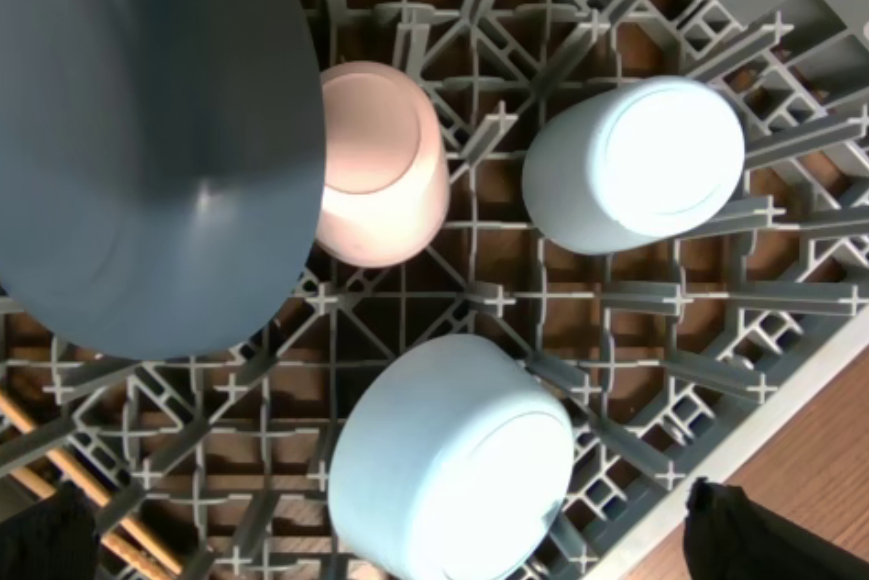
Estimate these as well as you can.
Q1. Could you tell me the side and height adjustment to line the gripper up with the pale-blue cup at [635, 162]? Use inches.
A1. right 3.6, up 1.3

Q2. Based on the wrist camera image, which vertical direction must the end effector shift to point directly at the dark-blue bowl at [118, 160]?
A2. up

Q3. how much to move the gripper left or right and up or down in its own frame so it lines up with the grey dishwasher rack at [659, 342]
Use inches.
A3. right 6.3, down 3.3

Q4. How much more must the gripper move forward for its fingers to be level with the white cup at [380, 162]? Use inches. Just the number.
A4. 5.8

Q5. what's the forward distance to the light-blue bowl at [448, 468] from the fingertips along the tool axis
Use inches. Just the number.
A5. 4.4

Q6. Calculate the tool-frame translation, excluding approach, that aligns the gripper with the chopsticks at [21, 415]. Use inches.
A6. left 7.8, down 4.4

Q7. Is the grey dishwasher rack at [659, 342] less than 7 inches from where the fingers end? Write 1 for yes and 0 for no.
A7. 0

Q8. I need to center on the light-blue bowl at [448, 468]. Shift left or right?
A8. right

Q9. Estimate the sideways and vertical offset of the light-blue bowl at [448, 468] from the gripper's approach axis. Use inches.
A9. right 1.0, down 2.9

